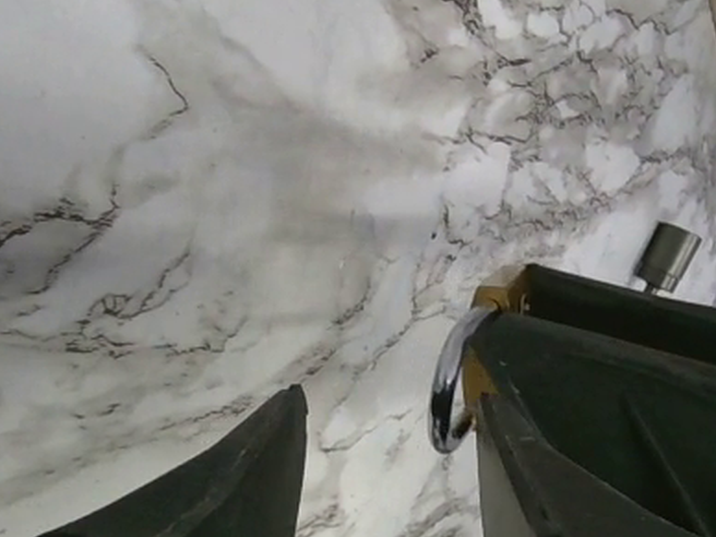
The real-world distance between the point at (229,119) and the point at (268,364) is approximately 0.080 m.
The real-world distance between the point at (630,349) and the point at (248,392) is approximately 0.114 m.
The real-world distance between the point at (512,274) and the point at (550,377) is approximately 0.037 m.
Relative to the camera, the point at (550,377) sits at a depth of 0.161 m.
